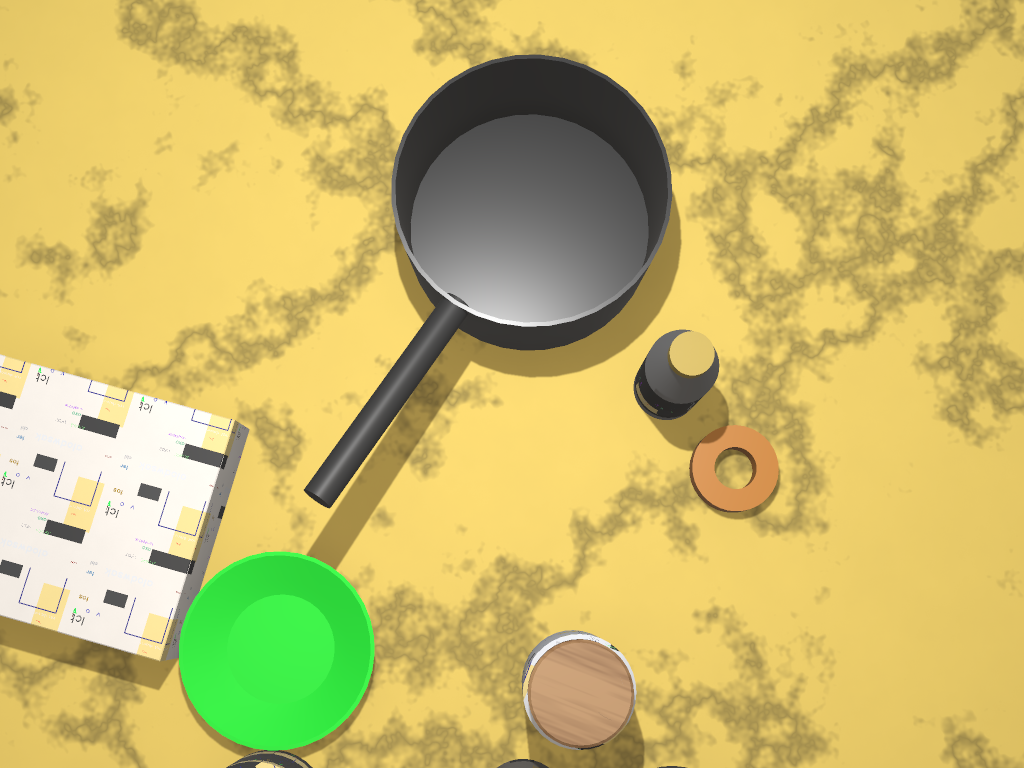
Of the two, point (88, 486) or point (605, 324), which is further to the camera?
point (605, 324)

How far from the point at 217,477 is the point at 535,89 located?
1.236ft

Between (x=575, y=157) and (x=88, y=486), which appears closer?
(x=88, y=486)

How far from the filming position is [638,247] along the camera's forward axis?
110.1cm

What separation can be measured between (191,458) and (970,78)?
0.68 m

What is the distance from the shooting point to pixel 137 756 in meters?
1.05

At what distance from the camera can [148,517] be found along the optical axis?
3.328ft

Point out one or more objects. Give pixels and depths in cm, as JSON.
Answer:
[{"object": "jar", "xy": [578, 690], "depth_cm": 92.8}, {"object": "pot", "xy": [516, 220], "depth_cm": 110.5}]

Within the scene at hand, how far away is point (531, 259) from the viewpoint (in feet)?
3.61

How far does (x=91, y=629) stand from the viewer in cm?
100.2

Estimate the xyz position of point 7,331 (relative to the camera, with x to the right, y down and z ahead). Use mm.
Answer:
(-395, -41, 1095)

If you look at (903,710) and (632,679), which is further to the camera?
(903,710)

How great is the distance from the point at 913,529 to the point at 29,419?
26.33 inches

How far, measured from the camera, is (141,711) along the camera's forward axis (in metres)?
1.05

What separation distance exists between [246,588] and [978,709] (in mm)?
559

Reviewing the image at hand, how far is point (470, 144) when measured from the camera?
3.654 ft

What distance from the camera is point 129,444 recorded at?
1.02m

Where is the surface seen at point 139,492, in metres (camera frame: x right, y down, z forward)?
(-0.271, 0.079, 1.017)
